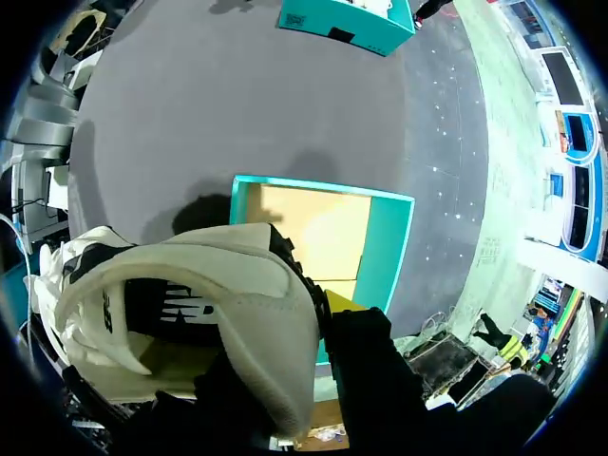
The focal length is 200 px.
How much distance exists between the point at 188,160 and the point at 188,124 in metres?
0.078

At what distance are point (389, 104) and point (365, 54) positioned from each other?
6.15 inches

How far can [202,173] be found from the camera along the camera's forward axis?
0.367 meters

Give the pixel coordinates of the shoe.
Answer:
(190, 304)

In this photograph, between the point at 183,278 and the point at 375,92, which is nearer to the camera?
the point at 183,278

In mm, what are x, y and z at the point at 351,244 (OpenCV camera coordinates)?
(99, 60, 457)

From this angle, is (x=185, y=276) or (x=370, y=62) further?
(x=370, y=62)

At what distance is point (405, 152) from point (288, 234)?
1.167 feet

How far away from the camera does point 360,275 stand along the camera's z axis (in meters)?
0.462

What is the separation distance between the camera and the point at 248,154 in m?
0.381

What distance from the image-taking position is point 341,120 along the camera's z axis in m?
0.407

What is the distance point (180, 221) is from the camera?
0.372 m

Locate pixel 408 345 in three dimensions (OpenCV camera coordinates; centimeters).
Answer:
(110.5, 140.5, 170.4)

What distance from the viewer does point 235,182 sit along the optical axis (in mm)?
256

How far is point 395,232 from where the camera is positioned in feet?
1.173

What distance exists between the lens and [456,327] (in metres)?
1.870

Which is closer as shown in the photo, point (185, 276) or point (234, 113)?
point (185, 276)

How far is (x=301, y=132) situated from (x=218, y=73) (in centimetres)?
24.1
